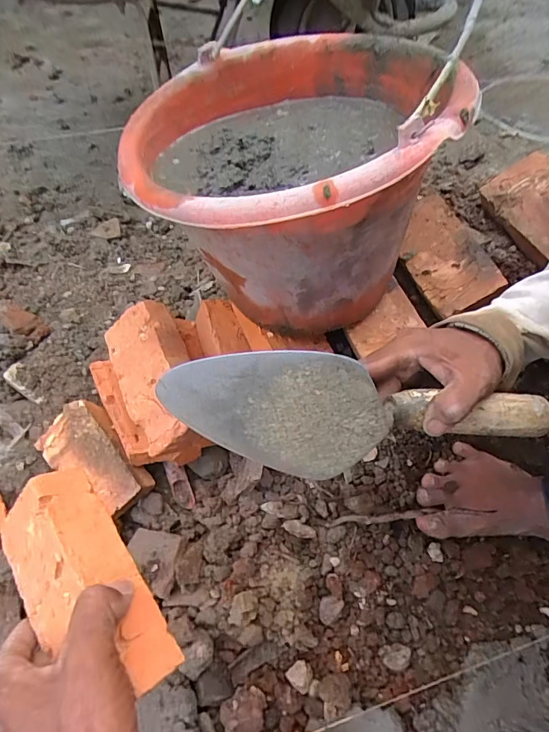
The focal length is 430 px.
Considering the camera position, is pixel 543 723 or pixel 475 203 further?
pixel 475 203

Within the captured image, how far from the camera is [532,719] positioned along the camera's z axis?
0.440 m

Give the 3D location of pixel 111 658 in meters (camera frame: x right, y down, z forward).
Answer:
(-0.086, 0.154, 0.228)

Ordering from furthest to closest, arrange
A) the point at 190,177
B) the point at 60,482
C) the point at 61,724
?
the point at 190,177, the point at 60,482, the point at 61,724

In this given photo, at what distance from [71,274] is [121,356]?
0.290 meters

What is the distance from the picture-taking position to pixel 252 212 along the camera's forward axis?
27.6cm

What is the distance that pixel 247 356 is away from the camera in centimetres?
28.3

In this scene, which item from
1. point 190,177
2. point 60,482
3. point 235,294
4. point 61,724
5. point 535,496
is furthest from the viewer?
point 535,496

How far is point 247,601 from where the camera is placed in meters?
0.470

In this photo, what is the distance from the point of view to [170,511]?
0.518 meters

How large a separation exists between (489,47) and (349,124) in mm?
1379

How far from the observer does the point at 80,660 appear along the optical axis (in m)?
0.223

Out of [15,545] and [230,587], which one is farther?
[230,587]

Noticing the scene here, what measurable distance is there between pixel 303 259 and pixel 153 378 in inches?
8.11

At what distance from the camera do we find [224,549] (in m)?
0.495

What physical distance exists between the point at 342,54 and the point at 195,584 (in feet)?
1.887

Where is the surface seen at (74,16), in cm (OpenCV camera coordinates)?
(-52.5, -92.2, 114.1)

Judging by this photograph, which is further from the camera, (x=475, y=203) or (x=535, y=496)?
(x=475, y=203)

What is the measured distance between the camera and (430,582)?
1.565 ft

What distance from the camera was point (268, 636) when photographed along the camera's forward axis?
46.9cm

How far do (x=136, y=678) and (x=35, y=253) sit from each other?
0.693 metres

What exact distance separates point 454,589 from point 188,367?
16.14 inches

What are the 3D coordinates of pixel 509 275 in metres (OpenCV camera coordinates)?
(0.271, -0.104, 0.499)
